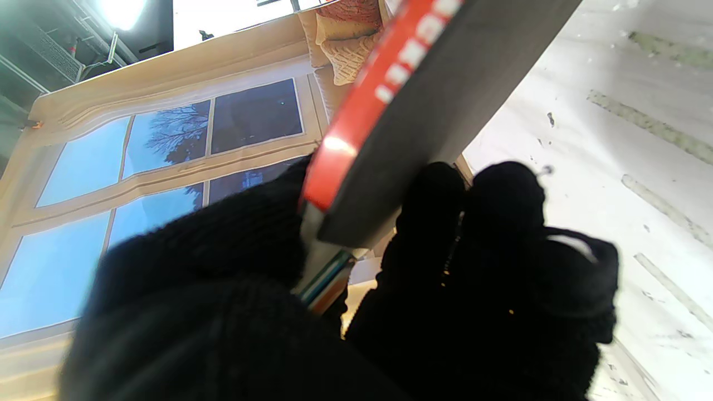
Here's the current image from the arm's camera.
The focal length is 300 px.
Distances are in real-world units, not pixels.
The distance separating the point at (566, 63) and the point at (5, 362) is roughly 86 cm.
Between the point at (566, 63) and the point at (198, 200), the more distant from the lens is the point at (198, 200).
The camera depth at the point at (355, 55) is 81 cm.
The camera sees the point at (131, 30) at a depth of 313 cm.
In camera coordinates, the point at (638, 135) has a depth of 18 cm.
